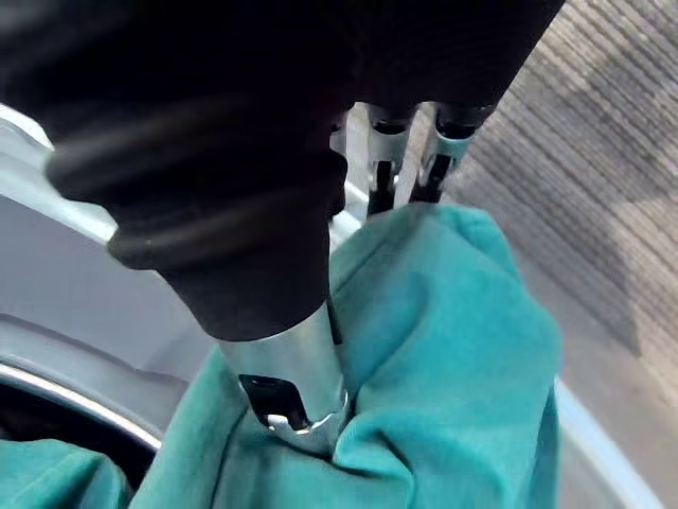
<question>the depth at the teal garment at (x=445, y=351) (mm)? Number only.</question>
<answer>96</answer>
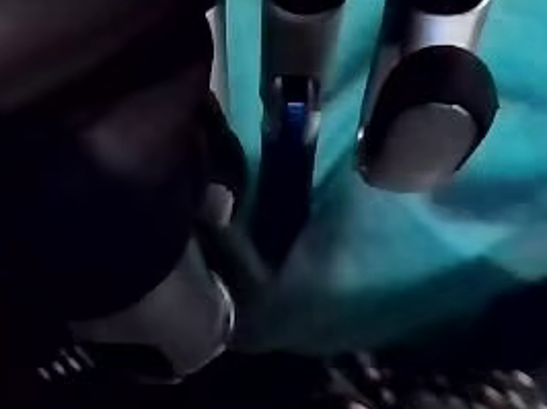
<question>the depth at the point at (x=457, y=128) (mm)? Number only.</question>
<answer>102</answer>
